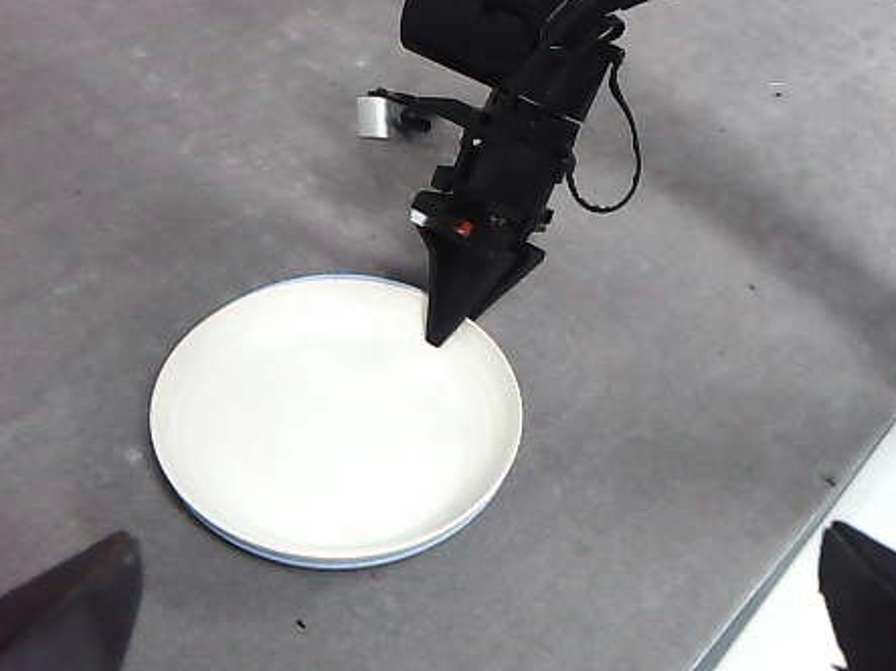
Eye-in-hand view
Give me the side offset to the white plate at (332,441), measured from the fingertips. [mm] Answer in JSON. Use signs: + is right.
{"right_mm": -87}

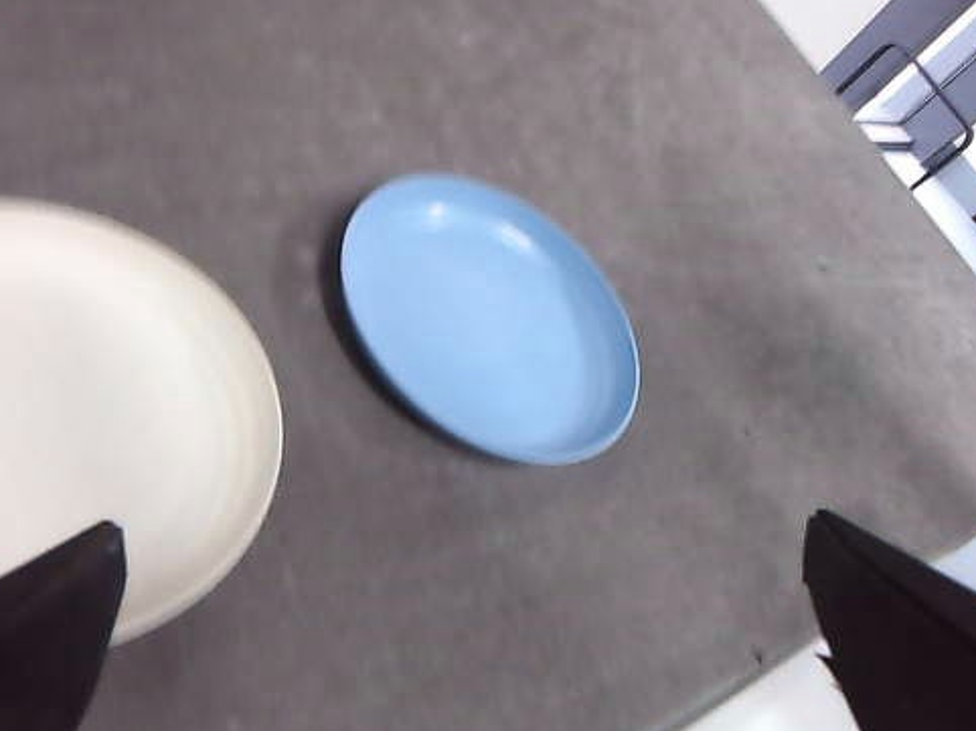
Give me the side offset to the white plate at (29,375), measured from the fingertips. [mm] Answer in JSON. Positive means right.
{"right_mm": -189}

